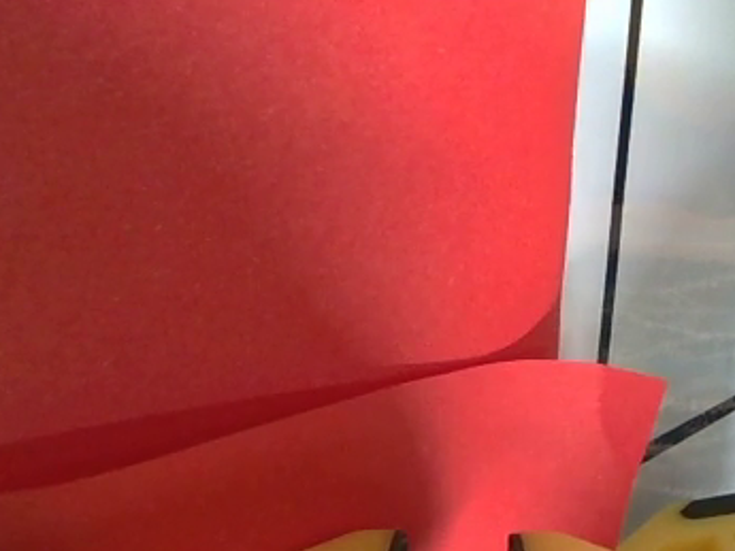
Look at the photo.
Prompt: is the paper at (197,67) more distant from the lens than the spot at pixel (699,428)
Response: no

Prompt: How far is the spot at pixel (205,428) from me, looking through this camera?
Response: That's 8.1 centimeters.

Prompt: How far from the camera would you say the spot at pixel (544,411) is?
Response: Around 12.1 centimeters.

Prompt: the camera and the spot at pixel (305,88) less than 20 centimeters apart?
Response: yes

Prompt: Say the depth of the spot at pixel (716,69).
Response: 15.7 centimeters.

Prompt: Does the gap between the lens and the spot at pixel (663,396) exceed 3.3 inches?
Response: yes

